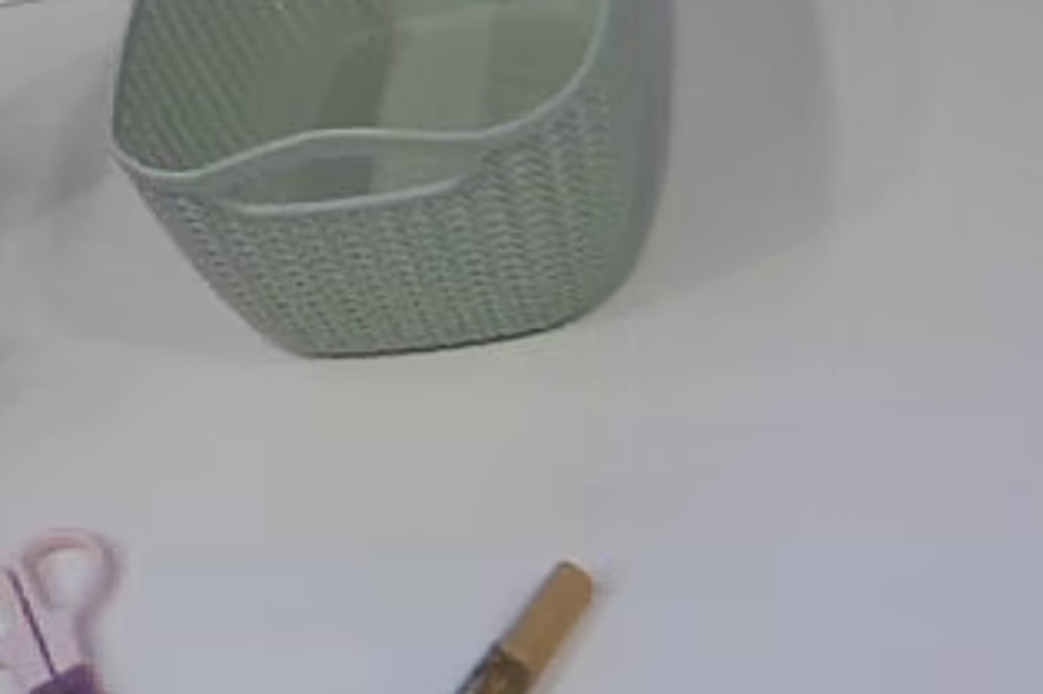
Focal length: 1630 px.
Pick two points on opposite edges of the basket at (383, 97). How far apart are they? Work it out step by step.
True span: about 15.6 cm
Opposite edges: (119, 65), (637, 35)
Span in the image = sqrt((637 - 119)^2 + (65 - 35)^2) = 519 px
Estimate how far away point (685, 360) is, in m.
0.489
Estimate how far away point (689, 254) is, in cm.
51.9
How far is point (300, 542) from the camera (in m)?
0.476
